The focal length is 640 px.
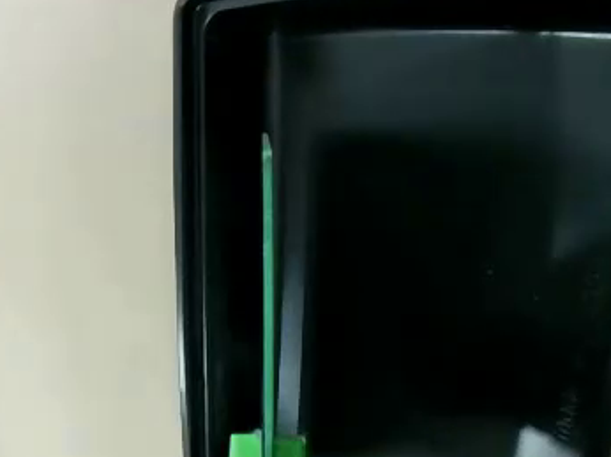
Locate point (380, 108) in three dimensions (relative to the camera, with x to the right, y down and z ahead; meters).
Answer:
(0.021, -0.033, 0.170)

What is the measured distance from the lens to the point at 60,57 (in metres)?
0.291

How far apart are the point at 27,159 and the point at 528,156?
0.278 meters

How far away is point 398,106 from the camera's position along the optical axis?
167mm

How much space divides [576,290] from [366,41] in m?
0.086

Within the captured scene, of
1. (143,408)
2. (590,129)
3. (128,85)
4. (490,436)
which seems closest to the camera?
(590,129)

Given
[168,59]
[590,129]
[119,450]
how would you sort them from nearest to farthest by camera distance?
[590,129], [168,59], [119,450]

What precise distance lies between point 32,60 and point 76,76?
5.3 centimetres

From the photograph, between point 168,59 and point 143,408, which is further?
point 143,408

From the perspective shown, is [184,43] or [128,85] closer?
[184,43]

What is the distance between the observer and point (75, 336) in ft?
1.032

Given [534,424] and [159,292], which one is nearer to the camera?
[534,424]

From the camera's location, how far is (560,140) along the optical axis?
0.452ft

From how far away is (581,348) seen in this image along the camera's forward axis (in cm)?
13.8

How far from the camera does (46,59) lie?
0.991 feet

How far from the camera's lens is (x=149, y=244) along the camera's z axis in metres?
0.256

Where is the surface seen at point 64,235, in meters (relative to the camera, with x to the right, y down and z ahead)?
(-0.123, 0.002, 0.307)

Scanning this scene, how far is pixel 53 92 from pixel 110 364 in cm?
14.1

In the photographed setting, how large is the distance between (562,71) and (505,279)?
0.172 ft

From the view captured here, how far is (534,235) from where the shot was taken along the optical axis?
145 mm

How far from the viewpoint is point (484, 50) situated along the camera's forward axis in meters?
0.147

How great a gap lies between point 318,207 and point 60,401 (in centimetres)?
23.5

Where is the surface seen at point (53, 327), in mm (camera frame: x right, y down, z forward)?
(-141, 53, 331)
